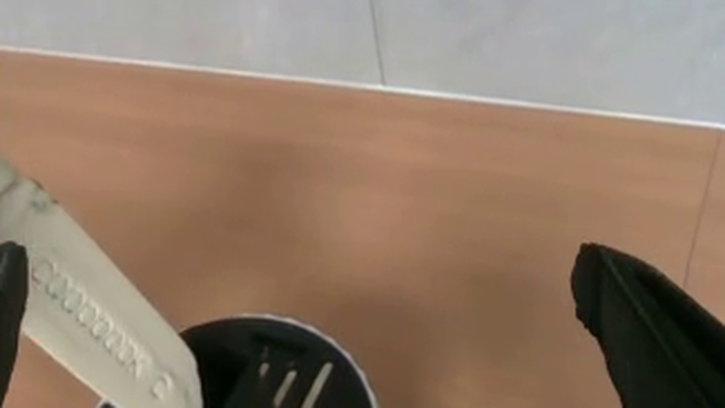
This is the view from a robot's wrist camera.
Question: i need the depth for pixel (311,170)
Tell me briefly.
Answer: The distance between the lens and pixel (311,170) is 29.6 inches.

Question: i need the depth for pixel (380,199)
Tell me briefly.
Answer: The distance between the lens and pixel (380,199) is 27.9 inches.

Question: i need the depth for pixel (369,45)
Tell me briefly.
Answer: The distance between the lens and pixel (369,45) is 29.5 inches.

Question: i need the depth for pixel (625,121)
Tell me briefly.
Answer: The distance between the lens and pixel (625,121) is 27.1 inches.

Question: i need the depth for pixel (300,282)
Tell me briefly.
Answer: The distance between the lens and pixel (300,282) is 25.6 inches.

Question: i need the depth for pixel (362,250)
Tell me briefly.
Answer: The distance between the lens and pixel (362,250) is 26.2 inches.

